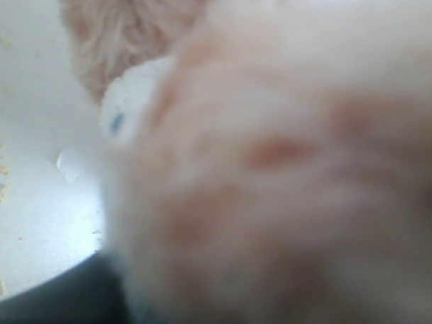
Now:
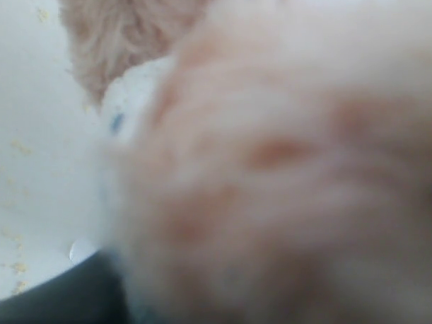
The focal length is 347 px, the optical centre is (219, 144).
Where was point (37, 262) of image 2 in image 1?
[21, 166]
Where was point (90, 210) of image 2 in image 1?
[80, 121]
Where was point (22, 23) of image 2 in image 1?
out of view
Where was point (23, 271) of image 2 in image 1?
[6, 174]
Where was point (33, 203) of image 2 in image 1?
[15, 104]
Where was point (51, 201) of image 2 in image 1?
[35, 104]
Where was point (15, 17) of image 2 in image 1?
out of view
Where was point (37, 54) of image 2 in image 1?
out of view
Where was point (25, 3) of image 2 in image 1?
out of view
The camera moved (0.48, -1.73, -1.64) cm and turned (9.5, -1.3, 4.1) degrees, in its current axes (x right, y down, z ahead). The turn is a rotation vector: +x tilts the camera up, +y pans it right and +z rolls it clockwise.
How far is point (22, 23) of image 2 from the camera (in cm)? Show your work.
In image 1: out of view, so can't triangulate
Depth by eye ≈ 22.5 cm
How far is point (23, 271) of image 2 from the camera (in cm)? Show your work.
In image 1: (6, 174)
Lens distortion: small
Without the rotation = (6, 174) rotated by (-9.5, 1.3, -4.1) degrees = (15, 248)
Parallax in y = 248 - 271 = -23 px
Pixels from centre = 248 - 144 = 104 px
Depth = (focal length * move down - pixels from centre * move ahead) / parallax = (347 * (-1.73) - 104 * (-1.64)) / (-23) = (-600.31 - (-170.56)) / (-23) = -429.75 / (-23) = 18.7 cm
